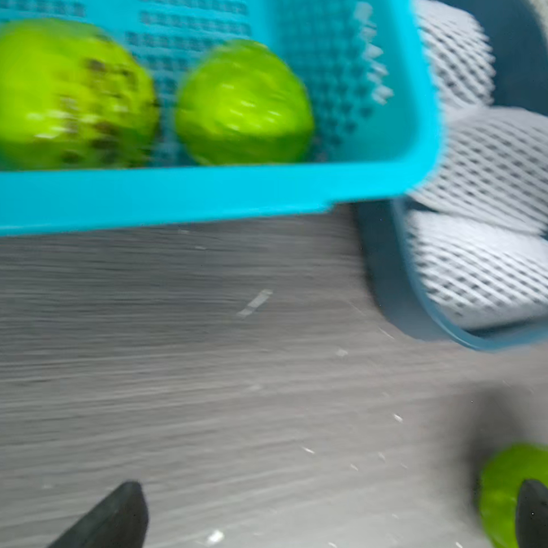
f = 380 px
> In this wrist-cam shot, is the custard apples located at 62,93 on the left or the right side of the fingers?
Left.
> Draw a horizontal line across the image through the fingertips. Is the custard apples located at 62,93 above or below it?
Above.
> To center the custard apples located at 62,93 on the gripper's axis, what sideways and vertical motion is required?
100 mm to the left, then 85 mm up.
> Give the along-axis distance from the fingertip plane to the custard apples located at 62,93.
99 mm.
